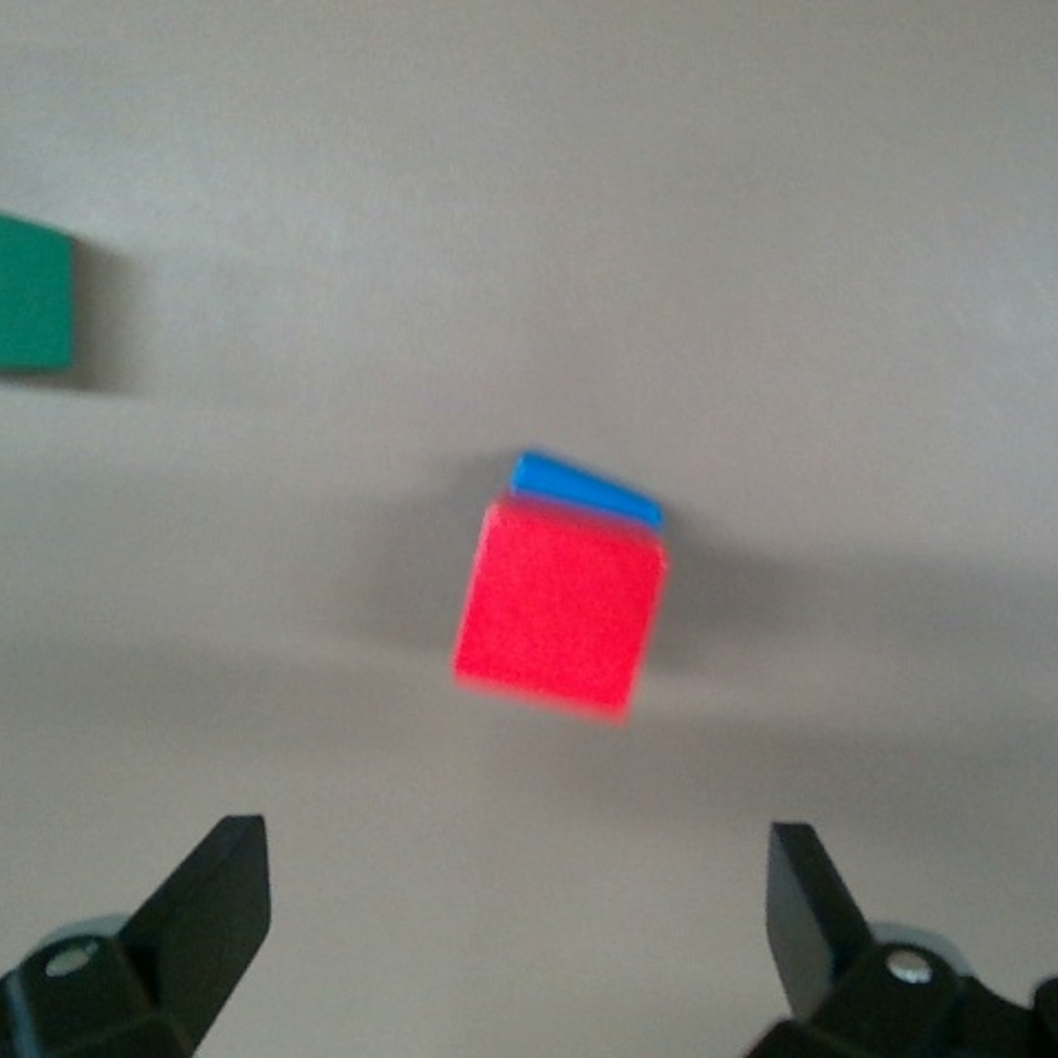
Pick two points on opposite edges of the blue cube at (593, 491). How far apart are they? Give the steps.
Real span ≈ 5.3 cm
Edges: (511, 470), (662, 509)
Span in pixels = √((662 - 511)² + (509 - 470)²) = 156 px
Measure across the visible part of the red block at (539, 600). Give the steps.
Real span ≈ 5.0 cm
Edges: (470, 583), (652, 629)
Span in pixels = √((652 - 470)² + (629 - 583)²) = 188 px
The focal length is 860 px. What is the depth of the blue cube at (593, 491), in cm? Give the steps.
Distance = focal length × real span / span in pixels = 860 × 5.3 / 156 = 29.2 cm
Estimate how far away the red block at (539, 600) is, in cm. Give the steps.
Distance = focal length × real span / span in pixels = 860 × 5.0 / 188 = 22.9 cm
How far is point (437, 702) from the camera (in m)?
0.336
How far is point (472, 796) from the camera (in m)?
0.341
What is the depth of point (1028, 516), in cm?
32.2
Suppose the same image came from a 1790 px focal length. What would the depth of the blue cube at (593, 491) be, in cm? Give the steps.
Distance = focal length × real span / span in pixels = 1790 × 5.3 / 156 = 60.8 cm
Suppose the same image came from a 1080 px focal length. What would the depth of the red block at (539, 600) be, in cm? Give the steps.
Distance = focal length × real span / span in pixels = 1080 × 5.0 / 188 = 28.7 cm
